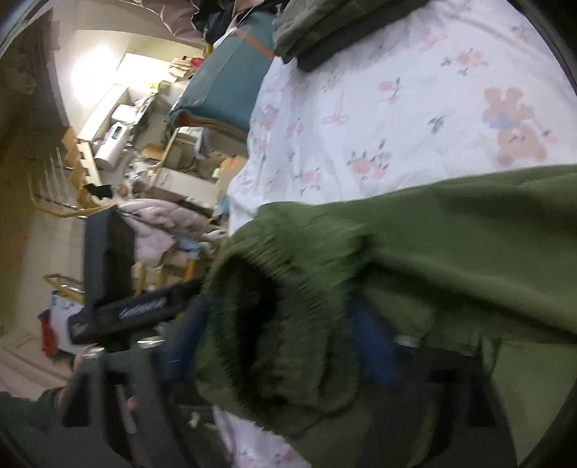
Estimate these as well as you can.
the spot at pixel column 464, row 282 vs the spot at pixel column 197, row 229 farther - the spot at pixel column 197, row 229
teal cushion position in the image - column 222, row 89
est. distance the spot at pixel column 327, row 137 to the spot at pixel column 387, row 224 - 17.3 centimetres
